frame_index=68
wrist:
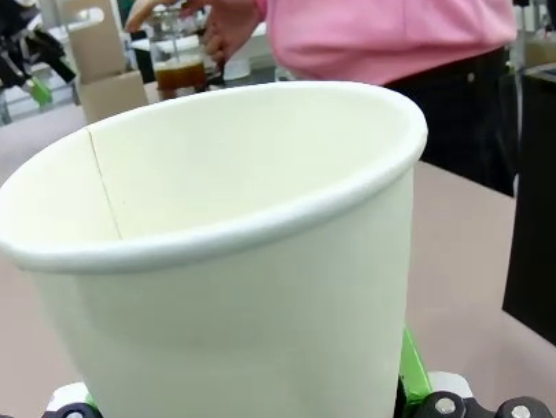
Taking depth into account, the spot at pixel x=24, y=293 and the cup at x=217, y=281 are 14.3 inches apart.
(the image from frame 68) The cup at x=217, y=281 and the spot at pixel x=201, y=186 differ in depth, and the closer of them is the cup at x=217, y=281.
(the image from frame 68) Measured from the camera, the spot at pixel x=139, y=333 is 2.6 inches away.
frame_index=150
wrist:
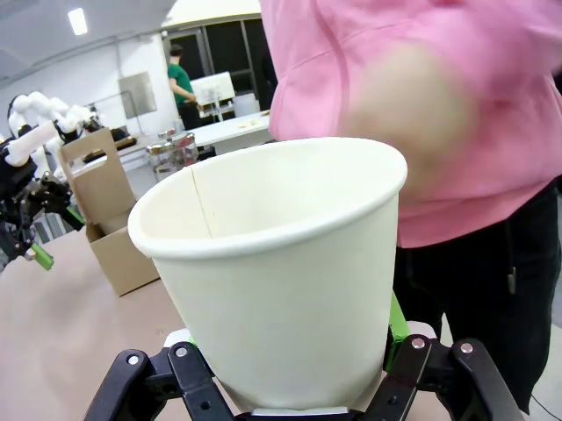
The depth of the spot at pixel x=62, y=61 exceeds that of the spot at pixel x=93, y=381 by 165.7 inches.
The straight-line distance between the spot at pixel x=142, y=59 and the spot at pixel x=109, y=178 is 242.5 inches.
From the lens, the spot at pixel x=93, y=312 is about 15.3 inches away.
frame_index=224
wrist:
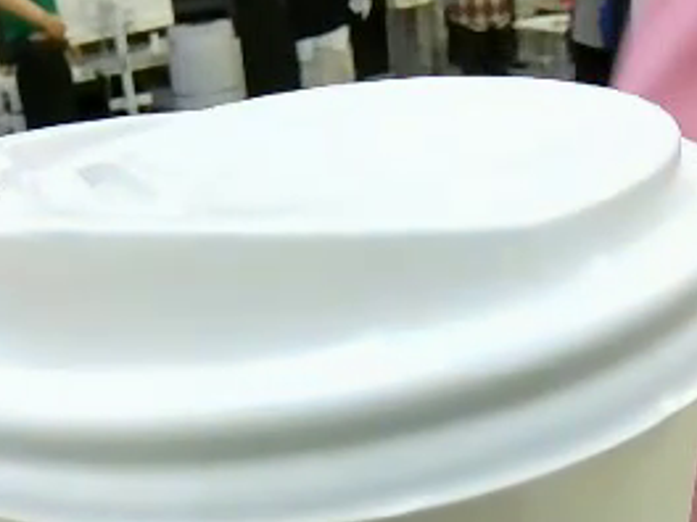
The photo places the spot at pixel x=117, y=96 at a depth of 199.4 inches.
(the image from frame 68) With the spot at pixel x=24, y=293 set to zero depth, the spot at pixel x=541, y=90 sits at -6.0 inches.
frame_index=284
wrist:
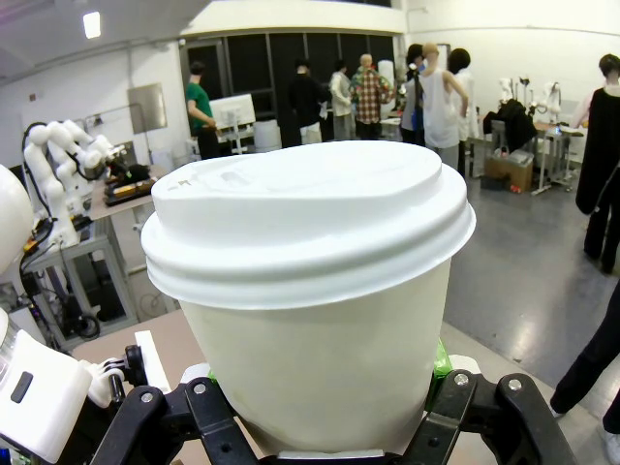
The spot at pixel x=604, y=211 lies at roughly 85.1 inches from the camera.
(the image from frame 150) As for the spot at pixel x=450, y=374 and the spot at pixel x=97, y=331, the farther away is the spot at pixel x=97, y=331.
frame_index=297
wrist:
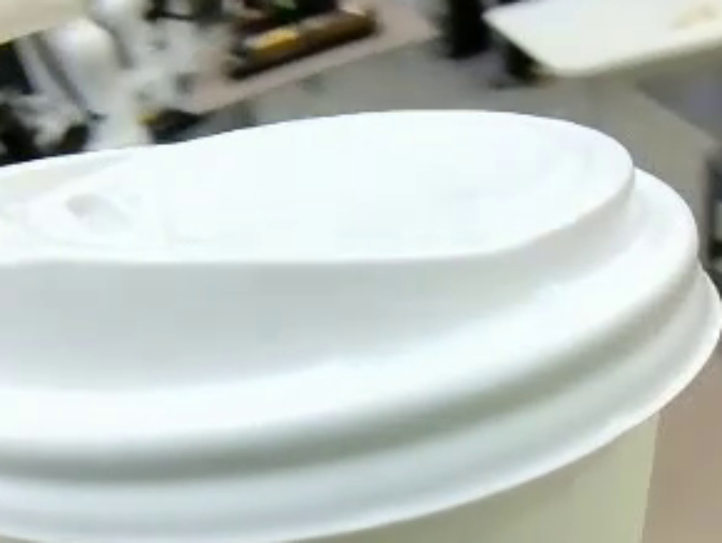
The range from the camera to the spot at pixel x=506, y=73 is 177.5 inches.
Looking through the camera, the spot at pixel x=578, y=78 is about 60.0 inches away.
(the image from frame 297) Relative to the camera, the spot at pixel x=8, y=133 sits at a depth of 16.6 inches.
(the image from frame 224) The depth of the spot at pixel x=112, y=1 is 193.3 inches.
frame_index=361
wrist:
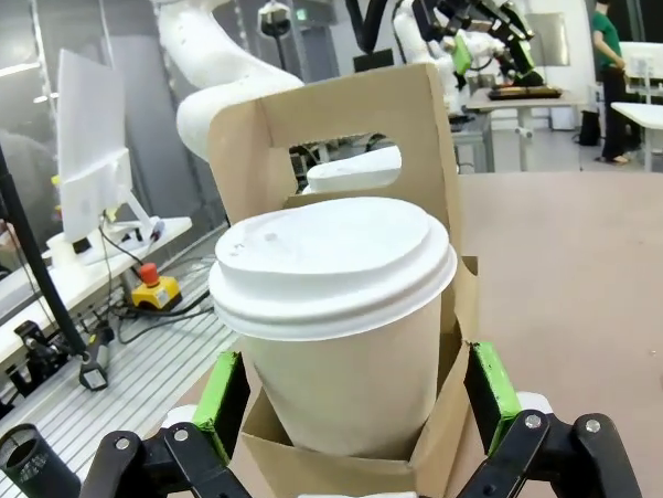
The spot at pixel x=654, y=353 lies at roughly 9.6 inches from the camera.
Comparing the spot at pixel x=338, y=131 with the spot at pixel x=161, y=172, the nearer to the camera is the spot at pixel x=338, y=131.
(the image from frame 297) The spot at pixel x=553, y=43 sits 66.3 inches from the camera.
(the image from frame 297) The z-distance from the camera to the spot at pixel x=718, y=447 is 24.5 inches.
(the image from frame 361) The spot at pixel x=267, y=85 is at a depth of 25.4 inches.
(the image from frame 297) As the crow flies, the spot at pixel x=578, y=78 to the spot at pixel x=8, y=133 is 49.7 inches.
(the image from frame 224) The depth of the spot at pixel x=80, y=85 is 194.1 inches.
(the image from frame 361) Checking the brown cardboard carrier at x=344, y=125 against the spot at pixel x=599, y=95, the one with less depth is the brown cardboard carrier at x=344, y=125.
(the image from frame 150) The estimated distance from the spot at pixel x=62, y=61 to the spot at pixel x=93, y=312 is 251.3 inches.
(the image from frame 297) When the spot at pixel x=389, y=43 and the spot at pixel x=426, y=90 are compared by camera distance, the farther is the spot at pixel x=426, y=90.
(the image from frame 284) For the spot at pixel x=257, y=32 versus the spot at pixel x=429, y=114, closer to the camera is the spot at pixel x=429, y=114.
